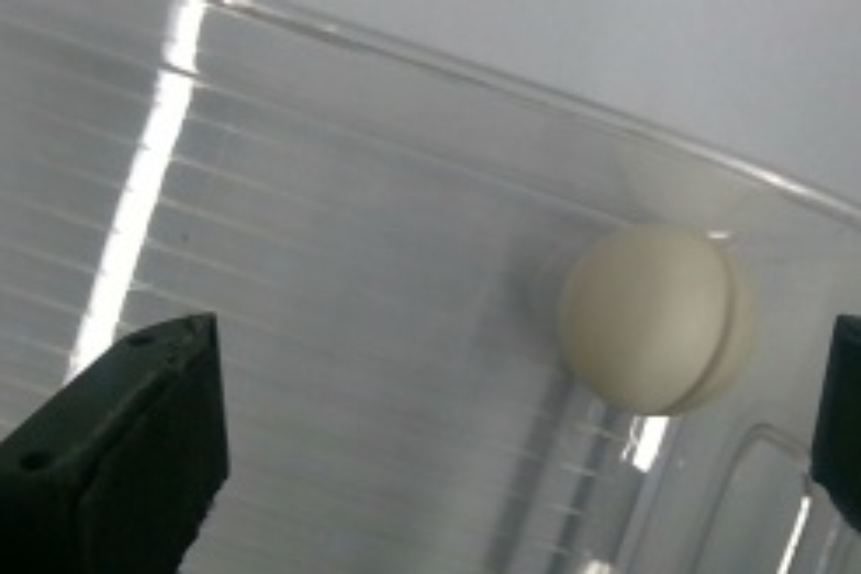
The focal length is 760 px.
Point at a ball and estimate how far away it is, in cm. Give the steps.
Position in the image: (649, 316)
Edge pixels: (558, 320), (750, 320)
Apparent size = 750 - 558 = 192 px
Physical size ≈ 3.7 cm
Depth = focal length × physical size / apparent size = 760 × 3.7 / 192 = 14.6 cm
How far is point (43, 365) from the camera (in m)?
0.185
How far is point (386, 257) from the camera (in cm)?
18.4
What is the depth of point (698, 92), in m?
0.182
